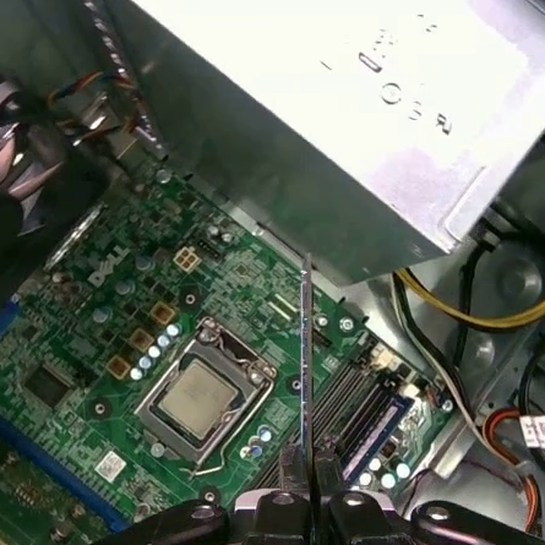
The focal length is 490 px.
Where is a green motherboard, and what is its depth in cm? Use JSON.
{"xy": [142, 366], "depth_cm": 25.4}
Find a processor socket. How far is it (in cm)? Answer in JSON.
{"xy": [216, 385], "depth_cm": 25.7}
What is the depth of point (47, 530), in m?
0.20
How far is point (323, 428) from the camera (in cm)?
26.0
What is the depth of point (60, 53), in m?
0.18
